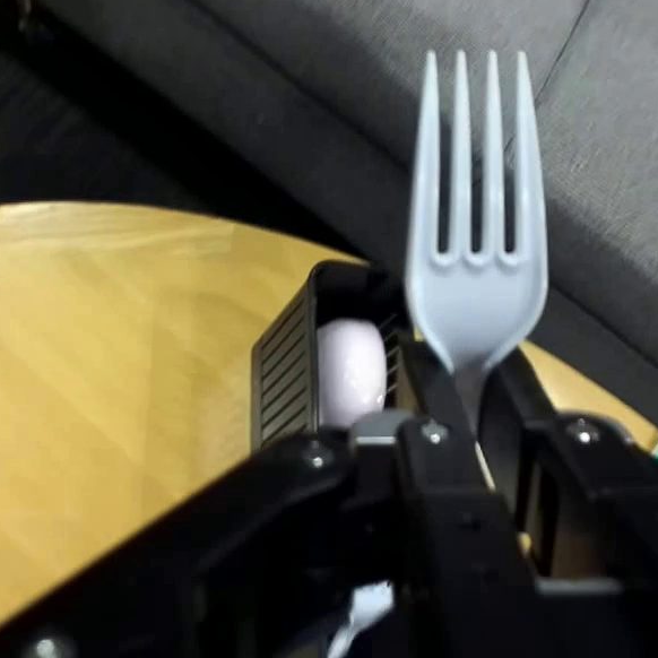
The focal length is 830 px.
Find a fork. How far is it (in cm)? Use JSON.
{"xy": [477, 278], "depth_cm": 16.4}
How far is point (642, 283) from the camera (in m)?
0.975
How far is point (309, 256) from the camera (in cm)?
61.2
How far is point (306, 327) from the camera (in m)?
0.437
